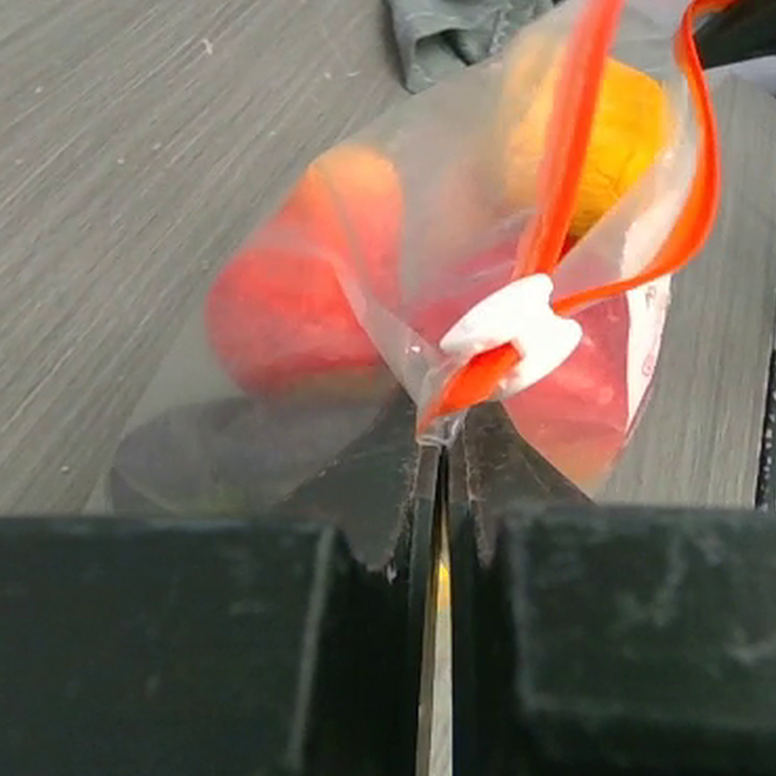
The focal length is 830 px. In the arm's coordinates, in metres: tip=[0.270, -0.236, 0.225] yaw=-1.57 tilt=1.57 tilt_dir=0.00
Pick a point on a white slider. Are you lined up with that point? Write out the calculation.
White slider: at (512, 333)
Going straight down, the gripper lands at: (440, 379)
Offset right in the picture ≈ 0.004 m
Offset up in the picture ≈ -0.004 m
Picture right, in the arm's axes = (cos(yaw), sin(yaw)) = (cos(-1.57), sin(-1.57)) = (0.001, -1.000)
Picture up, in the arm's axes = (-sin(yaw), cos(yaw)) = (1.000, 0.001)
Move = offset right × picture right + offset up × picture up = 0.004 × (0.001, -1.000) + (-0.004) × (1.000, 0.001) = (-0.004, -0.004) m
New position = tip + move = (0.270, -0.236) + (-0.004, -0.004) = (0.266, -0.240) m
Distance to move = √((-0.004)² + (-0.004)²) = 0.006 m
Lined up (within 0.02 m)? 0.006 < 0.02, so yes
